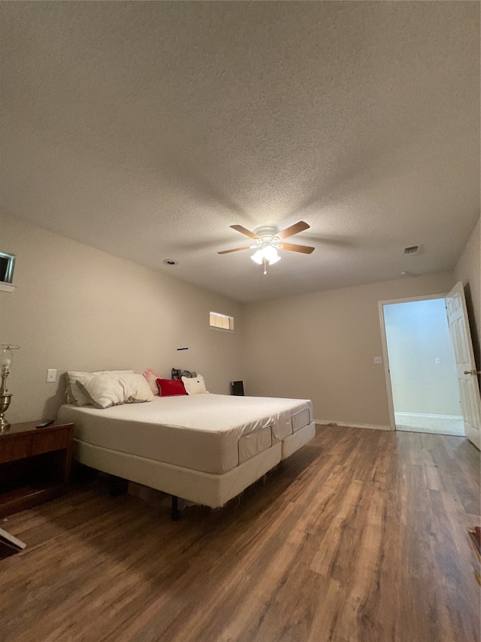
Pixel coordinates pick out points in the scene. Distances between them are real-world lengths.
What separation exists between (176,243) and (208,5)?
6.77ft

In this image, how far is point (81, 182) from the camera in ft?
6.46

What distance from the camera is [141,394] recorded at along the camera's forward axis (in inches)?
110

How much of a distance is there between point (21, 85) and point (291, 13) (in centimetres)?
134

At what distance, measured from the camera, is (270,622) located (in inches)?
39.9

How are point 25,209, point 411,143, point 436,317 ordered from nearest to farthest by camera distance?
point 411,143, point 25,209, point 436,317

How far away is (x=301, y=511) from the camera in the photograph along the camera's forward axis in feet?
5.95

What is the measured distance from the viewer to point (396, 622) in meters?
1.01

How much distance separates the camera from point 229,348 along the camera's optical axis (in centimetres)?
521

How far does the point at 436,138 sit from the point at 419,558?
245 centimetres

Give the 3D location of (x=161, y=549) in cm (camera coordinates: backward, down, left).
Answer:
(-143, 129, 45)

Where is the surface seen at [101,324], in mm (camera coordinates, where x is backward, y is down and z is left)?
(-3064, 36, 1689)

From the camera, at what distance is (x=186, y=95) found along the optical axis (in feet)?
4.39

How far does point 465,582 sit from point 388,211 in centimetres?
255

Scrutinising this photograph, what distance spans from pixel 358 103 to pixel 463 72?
0.47 m

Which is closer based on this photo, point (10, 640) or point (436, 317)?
point (10, 640)

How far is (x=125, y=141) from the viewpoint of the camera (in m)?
1.61

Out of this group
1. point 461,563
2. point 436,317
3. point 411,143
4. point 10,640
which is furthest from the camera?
point 436,317

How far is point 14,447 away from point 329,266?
3884mm

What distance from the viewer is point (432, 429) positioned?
13.0 ft

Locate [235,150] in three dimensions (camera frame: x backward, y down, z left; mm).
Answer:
(-1671, -1127, 32)

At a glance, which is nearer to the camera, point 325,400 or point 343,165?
point 343,165

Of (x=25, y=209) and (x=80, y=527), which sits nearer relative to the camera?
(x=80, y=527)
